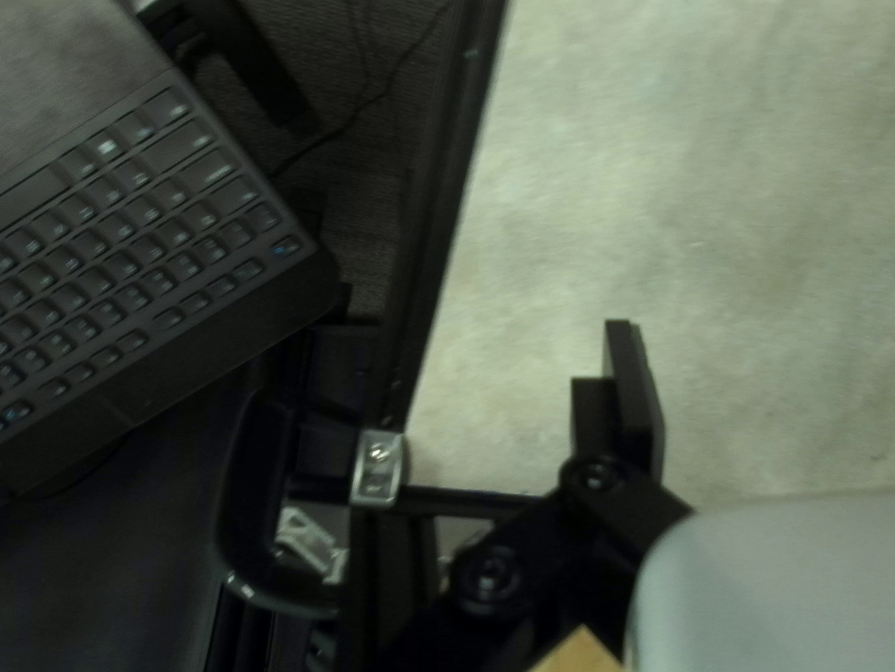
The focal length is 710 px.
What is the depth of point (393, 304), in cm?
30.8
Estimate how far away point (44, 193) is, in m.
0.403
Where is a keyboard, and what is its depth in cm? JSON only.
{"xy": [141, 229], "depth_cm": 42.2}
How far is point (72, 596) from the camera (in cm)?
68.7
